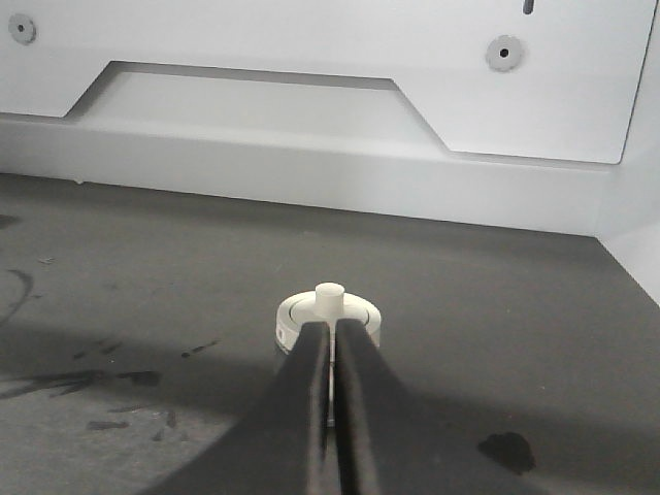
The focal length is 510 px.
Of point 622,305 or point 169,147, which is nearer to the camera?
point 622,305

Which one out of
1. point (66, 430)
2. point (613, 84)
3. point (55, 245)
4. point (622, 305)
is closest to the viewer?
point (66, 430)

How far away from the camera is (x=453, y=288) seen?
25.86 inches

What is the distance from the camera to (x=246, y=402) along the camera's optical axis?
16.43 inches

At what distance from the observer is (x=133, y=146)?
100.2cm

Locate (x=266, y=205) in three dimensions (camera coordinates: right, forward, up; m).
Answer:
(-0.121, 0.959, 0.047)

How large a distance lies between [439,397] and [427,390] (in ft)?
0.042

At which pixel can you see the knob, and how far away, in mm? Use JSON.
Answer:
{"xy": [329, 297], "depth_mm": 384}

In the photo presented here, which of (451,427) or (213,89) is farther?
(213,89)

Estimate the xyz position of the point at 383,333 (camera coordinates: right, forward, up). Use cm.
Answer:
(5.4, 53.6, -10.7)

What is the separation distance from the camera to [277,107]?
91.8cm

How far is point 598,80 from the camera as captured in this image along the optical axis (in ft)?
2.592

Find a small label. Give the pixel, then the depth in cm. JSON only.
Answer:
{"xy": [282, 334], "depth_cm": 38.1}

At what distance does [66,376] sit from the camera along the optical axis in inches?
17.13

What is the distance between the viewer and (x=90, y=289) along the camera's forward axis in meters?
0.593

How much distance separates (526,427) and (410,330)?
16.1 centimetres

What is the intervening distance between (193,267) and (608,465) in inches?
19.49

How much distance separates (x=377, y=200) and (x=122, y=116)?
0.514 m

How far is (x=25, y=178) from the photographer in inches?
41.56
